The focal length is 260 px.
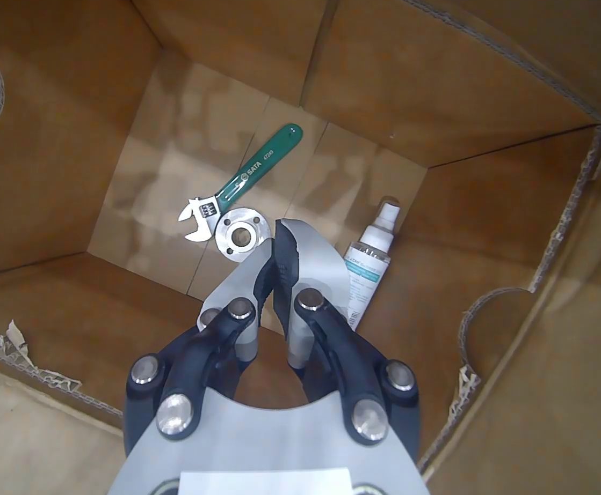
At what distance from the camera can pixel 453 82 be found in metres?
0.138

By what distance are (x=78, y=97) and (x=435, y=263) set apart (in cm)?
29.1

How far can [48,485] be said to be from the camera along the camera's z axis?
0.306 ft

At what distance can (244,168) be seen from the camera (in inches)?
9.55

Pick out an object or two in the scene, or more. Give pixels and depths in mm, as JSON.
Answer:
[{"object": "box", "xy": [400, 73], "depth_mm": 149}, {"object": "flange", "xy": [241, 232], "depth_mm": 260}]

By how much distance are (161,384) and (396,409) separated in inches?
2.40

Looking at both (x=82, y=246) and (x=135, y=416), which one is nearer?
(x=135, y=416)

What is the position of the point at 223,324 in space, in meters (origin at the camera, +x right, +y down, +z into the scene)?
(-0.025, 0.025, 0.080)

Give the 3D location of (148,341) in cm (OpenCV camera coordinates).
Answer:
(-11.1, 6.9, 17.6)

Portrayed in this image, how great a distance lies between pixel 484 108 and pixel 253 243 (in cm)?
20.4

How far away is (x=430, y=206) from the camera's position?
0.771 ft

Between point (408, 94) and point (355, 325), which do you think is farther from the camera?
point (355, 325)

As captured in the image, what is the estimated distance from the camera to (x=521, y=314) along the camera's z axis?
0.128 m

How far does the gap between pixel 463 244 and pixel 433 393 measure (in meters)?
0.098

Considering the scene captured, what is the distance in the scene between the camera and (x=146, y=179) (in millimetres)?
245

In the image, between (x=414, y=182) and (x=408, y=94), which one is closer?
(x=408, y=94)

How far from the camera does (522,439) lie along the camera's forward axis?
0.348 ft

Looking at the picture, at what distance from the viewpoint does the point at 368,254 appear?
0.236 meters
